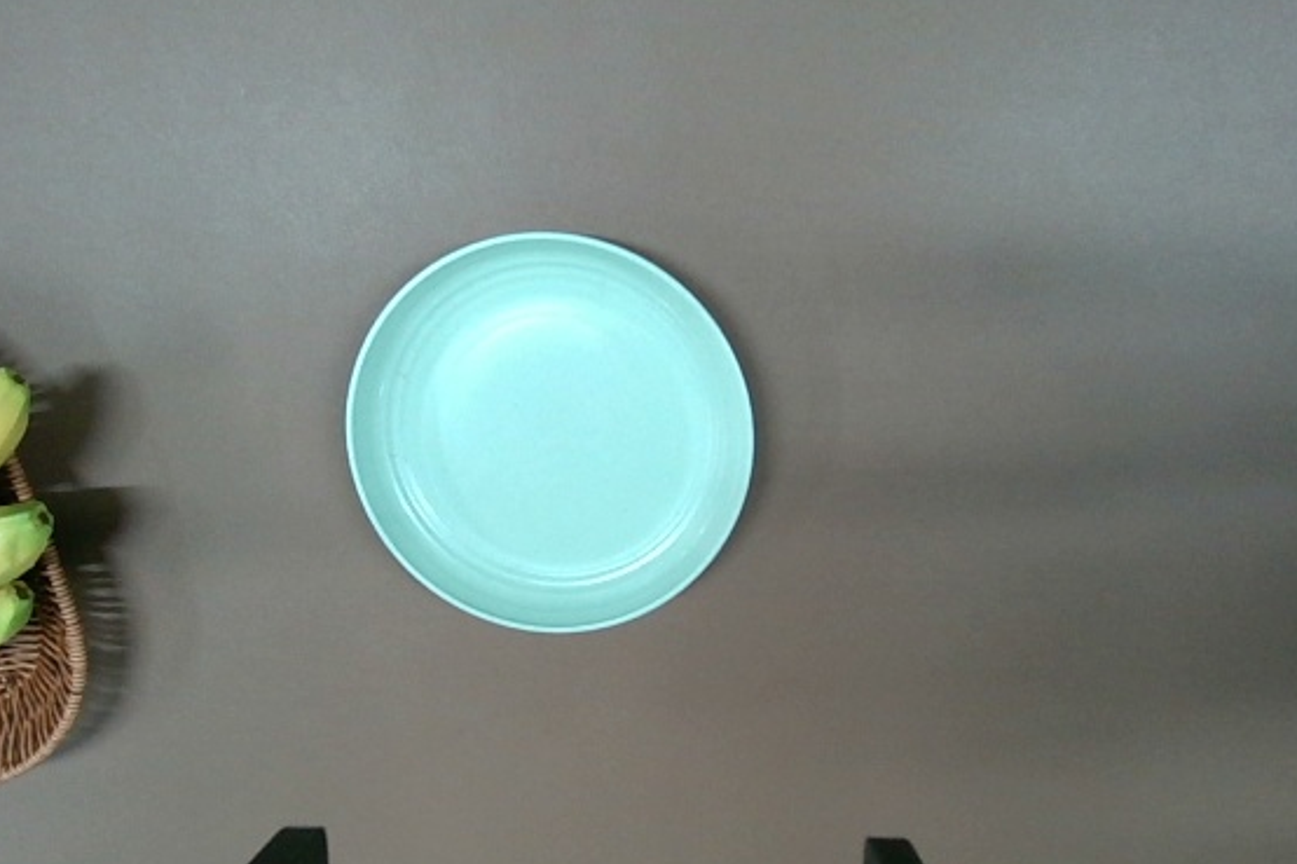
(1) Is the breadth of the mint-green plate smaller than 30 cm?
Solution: Yes.
